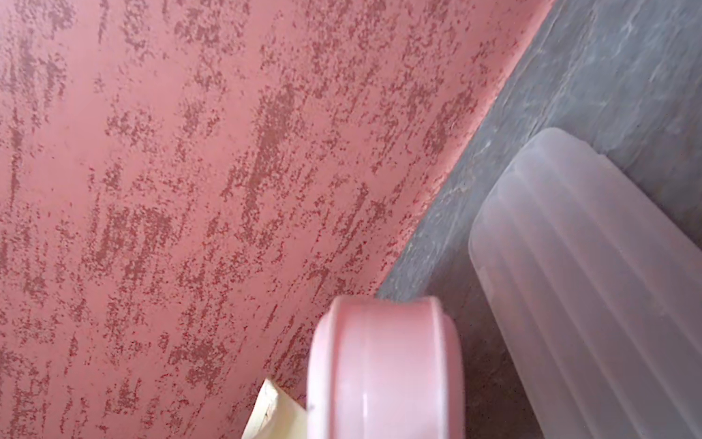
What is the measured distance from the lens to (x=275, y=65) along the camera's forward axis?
31.8 centimetres

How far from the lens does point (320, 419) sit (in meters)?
0.076

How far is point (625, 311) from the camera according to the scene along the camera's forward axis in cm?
14.9

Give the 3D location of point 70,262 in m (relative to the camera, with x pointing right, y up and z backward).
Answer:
(-0.226, -0.034, -0.382)

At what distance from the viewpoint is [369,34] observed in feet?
1.027

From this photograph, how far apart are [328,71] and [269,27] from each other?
1.74 inches

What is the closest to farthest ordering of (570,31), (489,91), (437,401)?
1. (437,401)
2. (570,31)
3. (489,91)

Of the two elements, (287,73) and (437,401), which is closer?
(437,401)

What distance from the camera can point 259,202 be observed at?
1.212ft

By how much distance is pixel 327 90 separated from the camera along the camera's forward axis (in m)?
0.329

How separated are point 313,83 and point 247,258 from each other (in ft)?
0.494

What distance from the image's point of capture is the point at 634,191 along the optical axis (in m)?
0.172

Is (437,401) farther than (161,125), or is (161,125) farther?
(161,125)

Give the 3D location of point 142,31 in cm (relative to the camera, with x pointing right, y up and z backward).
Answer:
(-12.6, 10.4, -30.1)

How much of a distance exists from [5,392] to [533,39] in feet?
1.807

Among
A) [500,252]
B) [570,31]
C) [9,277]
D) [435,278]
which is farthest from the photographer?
[9,277]

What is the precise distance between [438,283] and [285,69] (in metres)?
0.166

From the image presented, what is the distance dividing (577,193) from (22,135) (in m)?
0.345

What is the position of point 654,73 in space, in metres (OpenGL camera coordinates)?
(0.130, 0.057, -0.196)

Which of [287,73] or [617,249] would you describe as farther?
[287,73]

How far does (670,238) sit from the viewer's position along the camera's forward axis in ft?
0.487

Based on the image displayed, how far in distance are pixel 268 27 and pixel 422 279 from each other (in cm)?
18.3

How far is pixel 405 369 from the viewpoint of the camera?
7.7 centimetres
